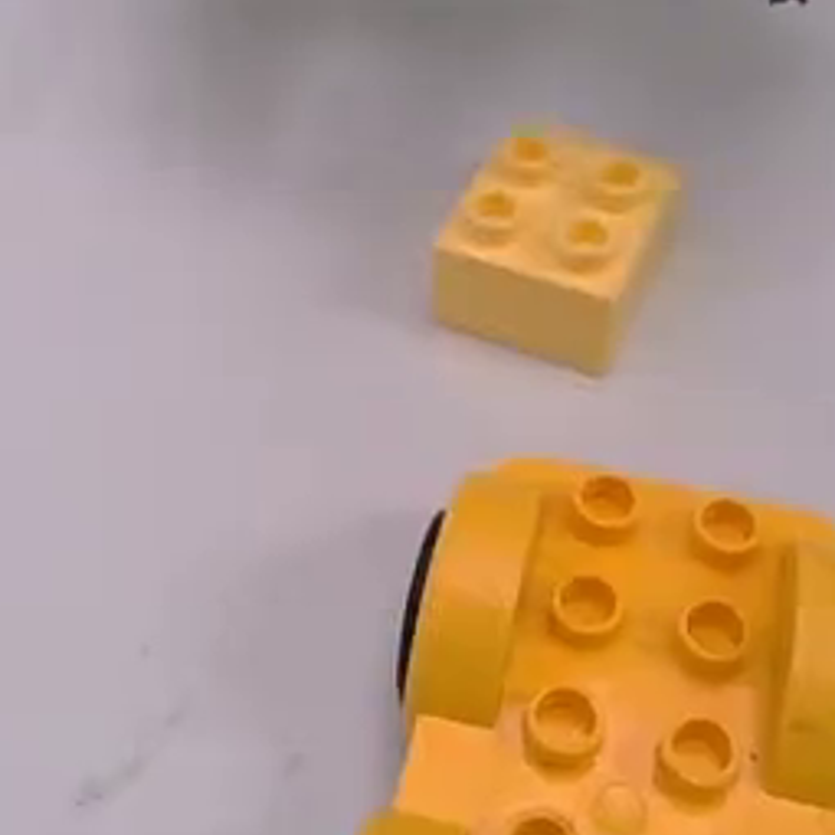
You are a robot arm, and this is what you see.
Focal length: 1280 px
I'm wondering whether the block at column 555, row 237 is less wide than 7 cm. (yes/no) Yes
Find the distance between the block at column 555, row 237 and the camera. 21.4 cm
